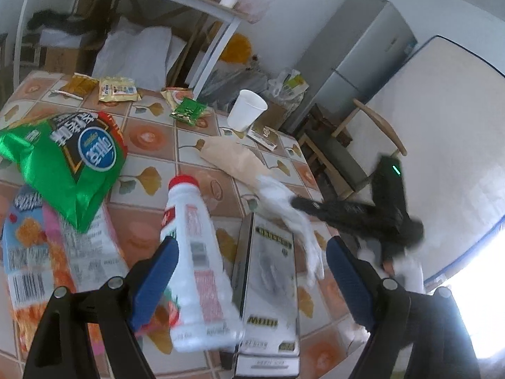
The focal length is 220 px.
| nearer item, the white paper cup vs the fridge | The white paper cup |
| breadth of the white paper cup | 6.1 cm |
